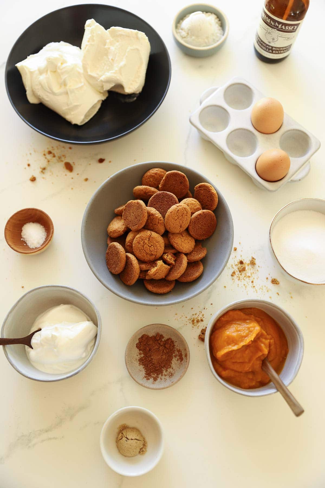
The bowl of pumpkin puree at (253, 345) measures 12.4 centimetres across.
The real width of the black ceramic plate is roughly 23.6 centimetres.
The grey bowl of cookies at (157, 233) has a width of 19.9 centimetres.
